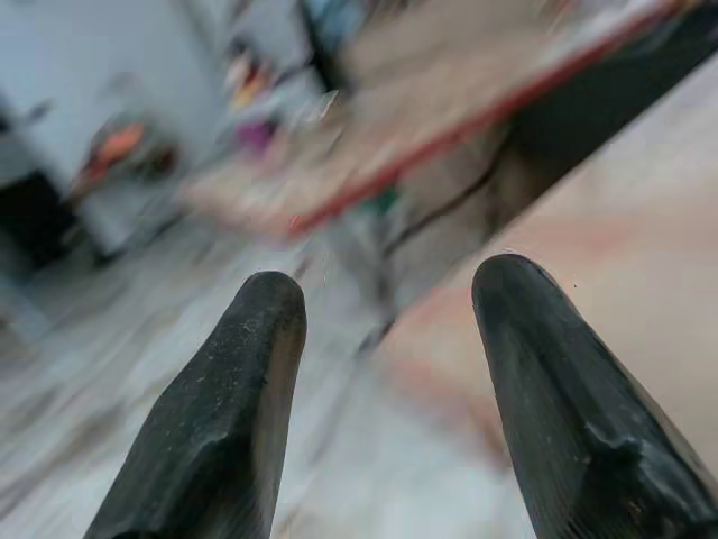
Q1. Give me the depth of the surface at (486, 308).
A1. I'd estimate 9.6 centimetres.

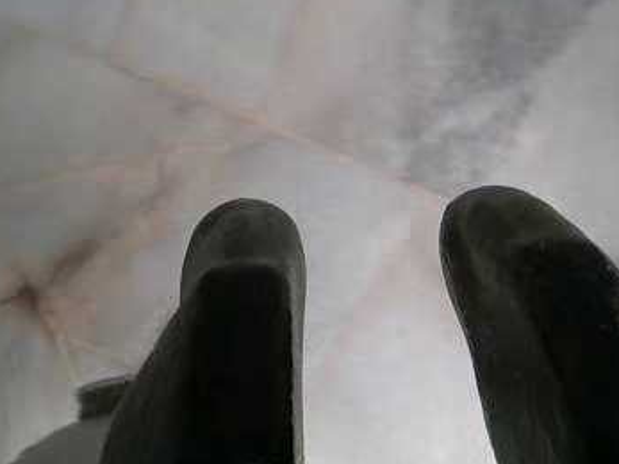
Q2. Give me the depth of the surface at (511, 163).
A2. I'd estimate 65.7 centimetres.

